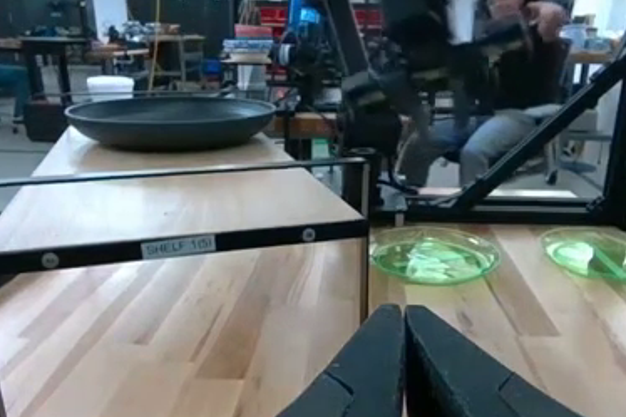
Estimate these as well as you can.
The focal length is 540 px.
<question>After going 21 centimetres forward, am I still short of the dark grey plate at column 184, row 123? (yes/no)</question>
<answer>yes</answer>
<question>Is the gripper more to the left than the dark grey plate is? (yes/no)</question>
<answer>no</answer>
